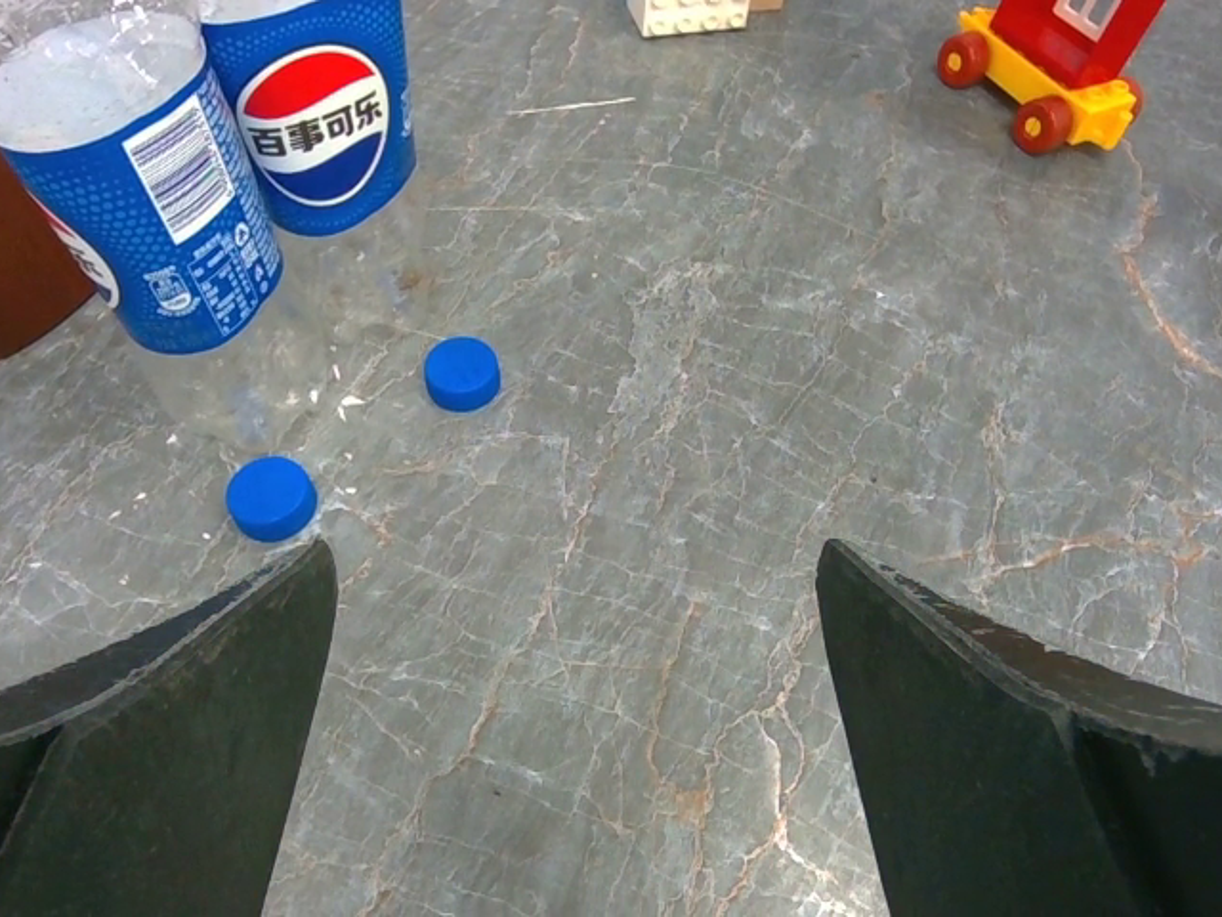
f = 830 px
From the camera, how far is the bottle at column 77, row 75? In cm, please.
Roughly 18.8cm.
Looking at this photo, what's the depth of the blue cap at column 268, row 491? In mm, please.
Roughly 295mm from the viewpoint.
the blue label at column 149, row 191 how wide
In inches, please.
Around 2.1in across.
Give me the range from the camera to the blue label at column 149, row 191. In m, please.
Estimated at 0.215m.
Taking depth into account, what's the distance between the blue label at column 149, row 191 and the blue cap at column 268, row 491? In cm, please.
It's about 11.4cm.
